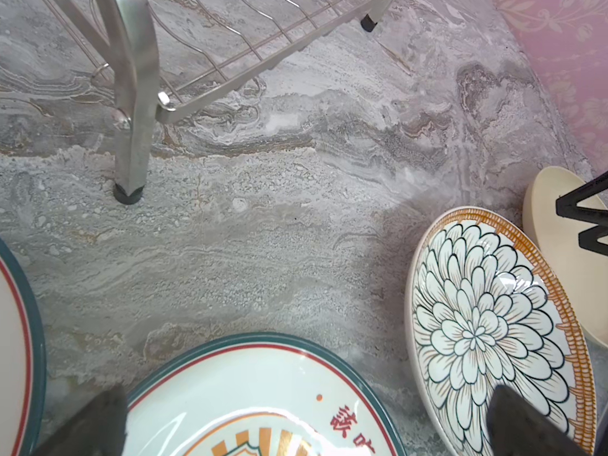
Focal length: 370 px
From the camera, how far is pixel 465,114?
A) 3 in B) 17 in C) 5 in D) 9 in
B
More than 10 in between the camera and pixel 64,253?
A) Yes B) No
B
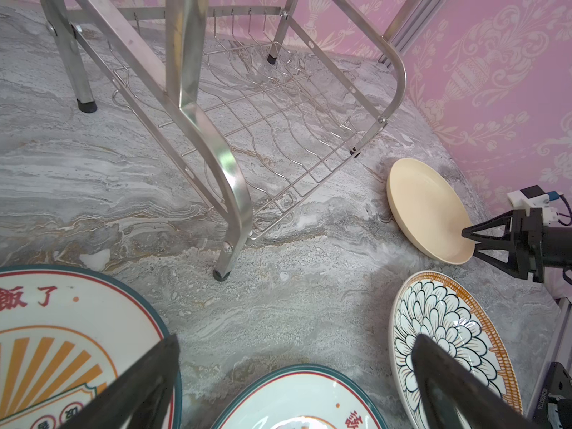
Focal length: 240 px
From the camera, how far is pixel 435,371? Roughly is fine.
3 in
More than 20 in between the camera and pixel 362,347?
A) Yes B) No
B
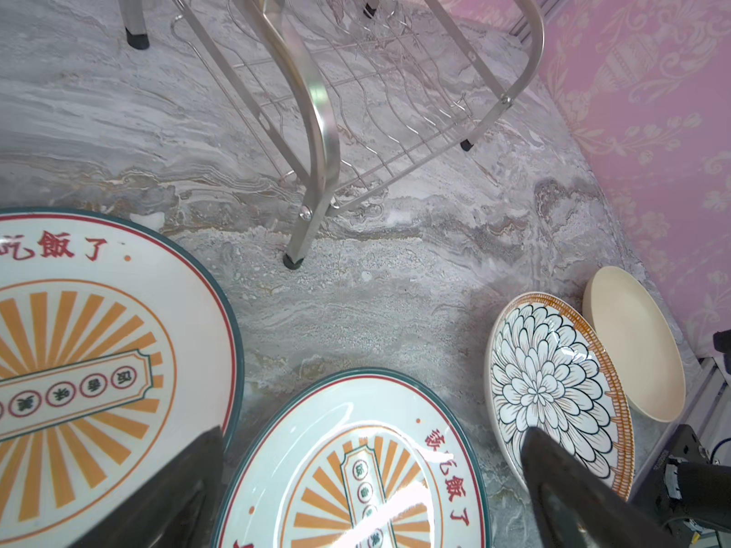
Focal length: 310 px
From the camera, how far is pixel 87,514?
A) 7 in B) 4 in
A
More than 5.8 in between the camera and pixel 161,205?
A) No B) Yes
B
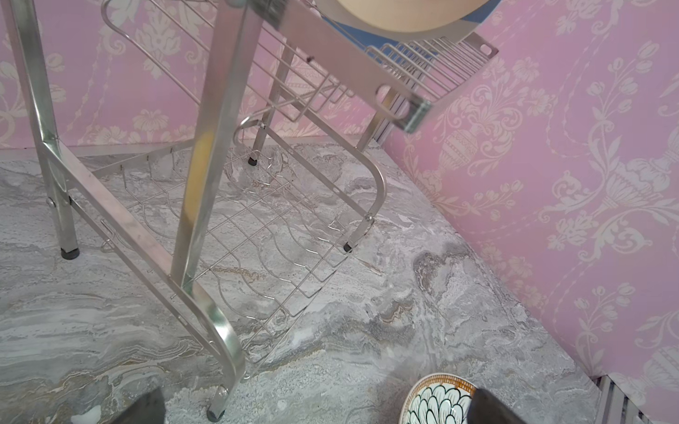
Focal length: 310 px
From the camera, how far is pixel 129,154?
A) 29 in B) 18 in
B
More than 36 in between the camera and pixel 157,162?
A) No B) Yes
A
